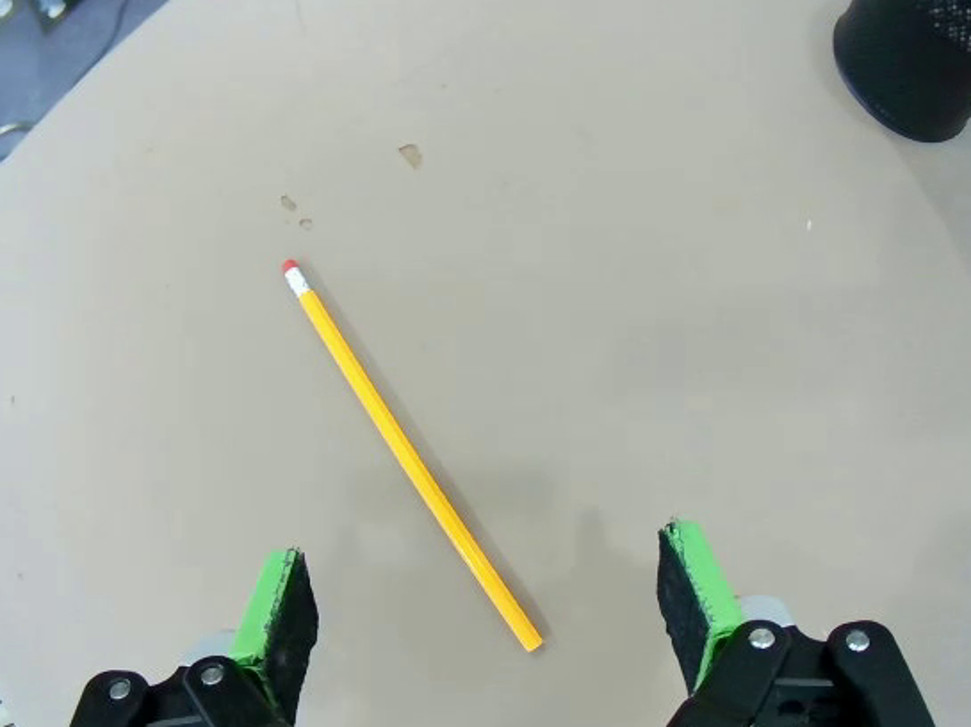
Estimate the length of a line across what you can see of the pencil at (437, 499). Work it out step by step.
Physical size ≈ 18.7 cm
Opposite edges: (283, 263), (536, 650)
Size in pixels = √((536 − 283)² + (650 − 263)²) = 462 px
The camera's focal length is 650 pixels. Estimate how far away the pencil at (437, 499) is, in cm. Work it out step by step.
Depth = focal length × physical size / size in pixels = 650 × 18.7 / 462 = 26.3 cm
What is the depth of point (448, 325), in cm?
25.4
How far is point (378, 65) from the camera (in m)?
0.272
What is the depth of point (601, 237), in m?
0.248
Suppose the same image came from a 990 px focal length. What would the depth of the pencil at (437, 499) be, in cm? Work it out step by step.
Depth = focal length × physical size / size in pixels = 990 × 18.7 / 462 = 40.1 cm
